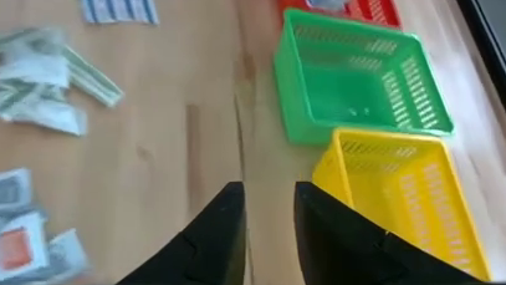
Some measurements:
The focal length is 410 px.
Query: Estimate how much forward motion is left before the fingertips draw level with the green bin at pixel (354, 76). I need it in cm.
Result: Roughly 31.9 cm.
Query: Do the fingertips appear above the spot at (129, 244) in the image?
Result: Yes.
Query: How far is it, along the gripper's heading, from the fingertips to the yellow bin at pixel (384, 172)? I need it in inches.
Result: Roughly 9.1 in.
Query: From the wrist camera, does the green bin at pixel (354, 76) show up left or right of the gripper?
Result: Right.
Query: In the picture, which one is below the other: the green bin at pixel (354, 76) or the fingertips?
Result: The fingertips.
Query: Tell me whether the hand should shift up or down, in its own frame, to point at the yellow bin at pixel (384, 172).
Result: Down.
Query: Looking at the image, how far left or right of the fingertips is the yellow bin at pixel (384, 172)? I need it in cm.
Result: 11.8 cm right.
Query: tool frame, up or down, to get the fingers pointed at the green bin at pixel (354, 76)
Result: Down.
